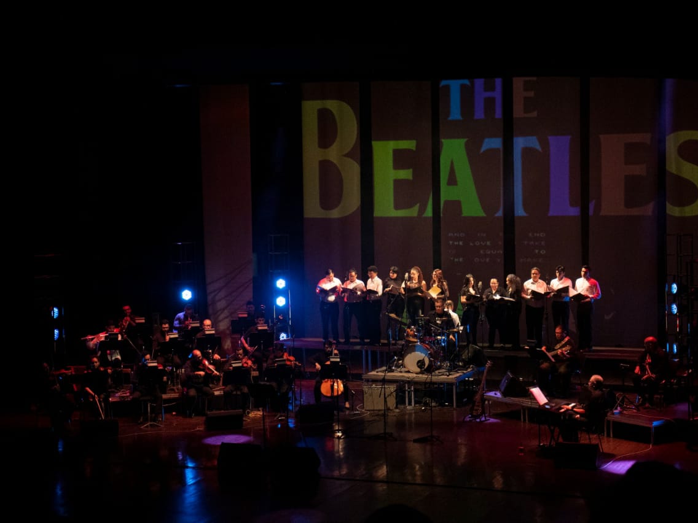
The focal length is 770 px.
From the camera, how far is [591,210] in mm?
18641

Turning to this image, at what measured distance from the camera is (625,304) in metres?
18.3

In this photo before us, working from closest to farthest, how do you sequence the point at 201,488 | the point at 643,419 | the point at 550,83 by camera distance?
the point at 201,488, the point at 643,419, the point at 550,83

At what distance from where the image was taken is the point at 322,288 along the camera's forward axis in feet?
58.5

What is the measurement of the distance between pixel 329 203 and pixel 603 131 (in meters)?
6.92

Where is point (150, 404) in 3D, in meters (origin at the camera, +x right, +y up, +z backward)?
(-3.80, -2.75, -14.86)

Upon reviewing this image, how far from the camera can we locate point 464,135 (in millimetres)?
19344

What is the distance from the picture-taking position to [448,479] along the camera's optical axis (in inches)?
419

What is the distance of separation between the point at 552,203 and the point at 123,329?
10.4 meters

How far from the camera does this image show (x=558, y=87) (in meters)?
18.7

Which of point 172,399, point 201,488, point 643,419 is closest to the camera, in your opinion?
point 201,488

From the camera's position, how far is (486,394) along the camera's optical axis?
14.3 m

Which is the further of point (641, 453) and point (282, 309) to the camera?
point (282, 309)

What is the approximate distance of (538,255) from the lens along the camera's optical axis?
18781 mm

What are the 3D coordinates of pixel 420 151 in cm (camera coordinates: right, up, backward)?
(181, 278, -1953)

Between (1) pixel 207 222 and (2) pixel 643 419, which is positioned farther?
(1) pixel 207 222

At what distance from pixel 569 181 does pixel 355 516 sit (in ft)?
39.3

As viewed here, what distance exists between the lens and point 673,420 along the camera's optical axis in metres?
12.6

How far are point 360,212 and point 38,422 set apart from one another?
910cm

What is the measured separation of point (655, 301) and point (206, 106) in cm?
1191

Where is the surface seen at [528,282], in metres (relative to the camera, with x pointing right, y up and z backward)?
(3.89, -0.46, -16.81)

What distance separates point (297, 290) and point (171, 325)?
127 inches
